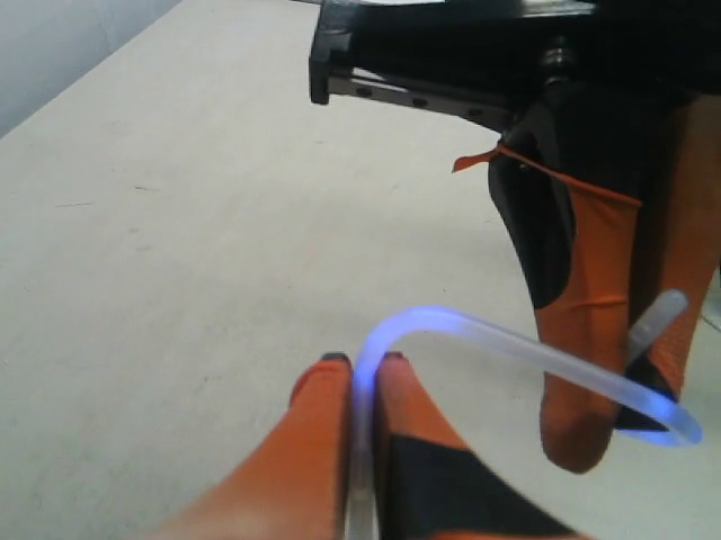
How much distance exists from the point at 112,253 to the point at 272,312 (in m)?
0.161

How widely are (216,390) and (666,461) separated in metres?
0.308

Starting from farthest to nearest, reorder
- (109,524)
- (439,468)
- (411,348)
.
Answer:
(411,348), (109,524), (439,468)

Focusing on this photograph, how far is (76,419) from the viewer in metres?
0.384

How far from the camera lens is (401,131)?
0.635 metres

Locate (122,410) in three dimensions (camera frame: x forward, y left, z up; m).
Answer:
(0.389, 0.164, -0.115)

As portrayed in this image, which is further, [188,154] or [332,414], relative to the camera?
[188,154]

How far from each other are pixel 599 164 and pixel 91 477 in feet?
1.166

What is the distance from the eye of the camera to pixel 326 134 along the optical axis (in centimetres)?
62.8

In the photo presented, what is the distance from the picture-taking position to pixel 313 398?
0.093 m

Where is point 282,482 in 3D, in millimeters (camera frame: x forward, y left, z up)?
(70, 9, -30)

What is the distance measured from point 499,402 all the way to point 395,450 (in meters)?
0.342

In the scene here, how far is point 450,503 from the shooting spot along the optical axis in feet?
0.215

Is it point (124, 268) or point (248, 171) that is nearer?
point (124, 268)

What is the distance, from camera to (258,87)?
2.288 feet

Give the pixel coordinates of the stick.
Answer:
(496, 343)

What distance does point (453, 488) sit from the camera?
6.9 centimetres

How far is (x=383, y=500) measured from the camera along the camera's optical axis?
0.265 feet
